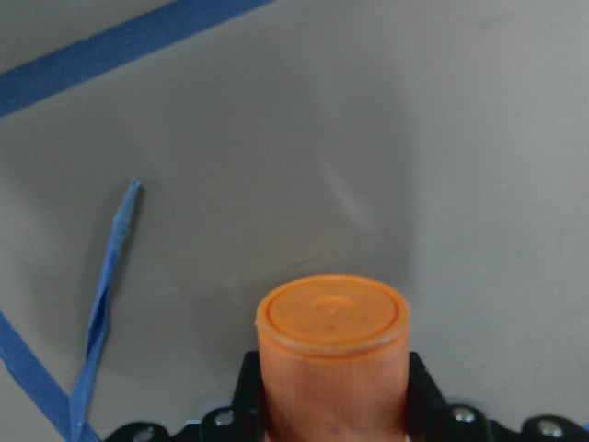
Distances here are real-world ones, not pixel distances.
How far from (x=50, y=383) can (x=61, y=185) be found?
67 mm

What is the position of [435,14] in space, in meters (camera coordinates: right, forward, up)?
(0.046, 0.140, 0.068)

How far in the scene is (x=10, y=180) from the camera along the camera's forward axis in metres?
0.123

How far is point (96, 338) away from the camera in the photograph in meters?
0.141

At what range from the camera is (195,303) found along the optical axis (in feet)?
0.480

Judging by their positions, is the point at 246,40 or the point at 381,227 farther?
the point at 381,227

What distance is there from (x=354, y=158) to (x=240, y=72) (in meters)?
0.047

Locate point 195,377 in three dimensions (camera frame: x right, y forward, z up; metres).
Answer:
(-0.036, 0.153, -0.055)

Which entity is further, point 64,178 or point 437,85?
point 437,85

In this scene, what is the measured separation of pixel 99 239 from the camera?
0.134 m

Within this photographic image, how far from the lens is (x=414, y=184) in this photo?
15.5 cm

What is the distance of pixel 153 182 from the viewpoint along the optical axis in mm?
133

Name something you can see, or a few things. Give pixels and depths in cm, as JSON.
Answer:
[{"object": "orange cylinder", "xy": [332, 349], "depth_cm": 11.1}]

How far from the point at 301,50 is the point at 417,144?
2.04 inches

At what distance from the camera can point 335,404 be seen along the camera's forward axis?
0.374ft

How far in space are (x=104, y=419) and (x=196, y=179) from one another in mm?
92

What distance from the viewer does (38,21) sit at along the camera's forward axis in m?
0.115
